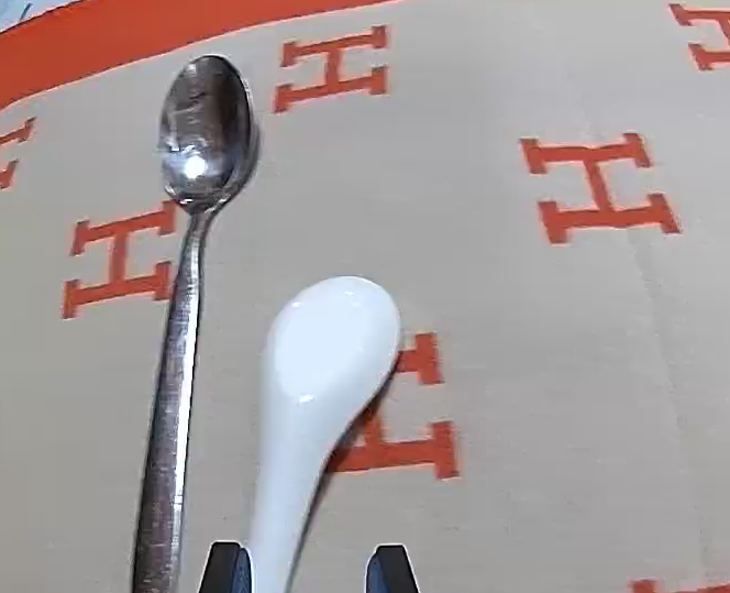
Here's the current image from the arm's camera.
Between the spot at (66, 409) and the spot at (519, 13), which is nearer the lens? the spot at (66, 409)
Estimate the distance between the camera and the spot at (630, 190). 216 millimetres
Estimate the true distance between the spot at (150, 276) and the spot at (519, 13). 188 millimetres
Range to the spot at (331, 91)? 263 millimetres
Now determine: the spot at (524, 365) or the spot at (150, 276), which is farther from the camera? the spot at (150, 276)
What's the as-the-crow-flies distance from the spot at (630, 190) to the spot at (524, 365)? 76 millimetres
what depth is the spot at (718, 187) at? 211 millimetres
